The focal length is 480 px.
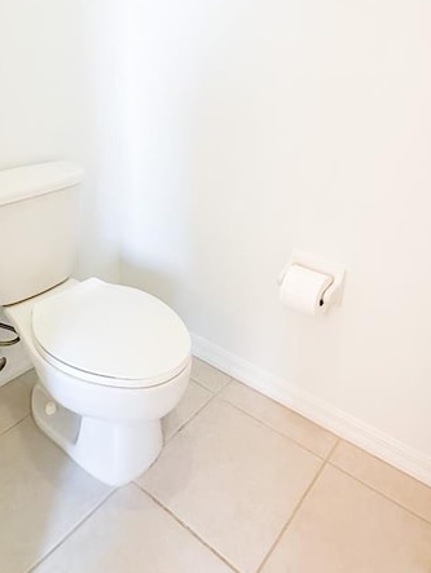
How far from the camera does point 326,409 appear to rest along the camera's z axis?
5.20ft

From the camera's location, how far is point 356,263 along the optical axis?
1.31m

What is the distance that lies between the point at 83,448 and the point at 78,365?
37 centimetres

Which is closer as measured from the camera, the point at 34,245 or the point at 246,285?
the point at 34,245

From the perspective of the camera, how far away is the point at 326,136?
1205mm

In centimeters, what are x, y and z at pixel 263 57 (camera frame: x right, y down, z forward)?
(13, -62, 120)

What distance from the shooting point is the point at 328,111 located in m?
1.17

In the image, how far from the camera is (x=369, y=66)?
3.50ft

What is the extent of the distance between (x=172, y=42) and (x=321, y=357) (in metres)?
1.06

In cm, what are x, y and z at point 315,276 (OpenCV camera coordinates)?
(27, -4, 134)

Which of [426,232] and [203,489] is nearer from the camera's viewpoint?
[426,232]

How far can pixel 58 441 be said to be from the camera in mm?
1487

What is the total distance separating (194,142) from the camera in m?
1.45

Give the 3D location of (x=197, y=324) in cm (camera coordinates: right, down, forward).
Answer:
(-7, 12, 180)

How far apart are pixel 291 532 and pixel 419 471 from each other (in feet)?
1.37

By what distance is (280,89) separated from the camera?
1219 mm

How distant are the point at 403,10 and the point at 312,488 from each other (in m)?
1.24

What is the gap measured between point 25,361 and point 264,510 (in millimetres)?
933

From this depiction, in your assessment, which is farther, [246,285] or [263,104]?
[246,285]

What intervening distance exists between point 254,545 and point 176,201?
3.24 feet

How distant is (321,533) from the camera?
1.33 meters
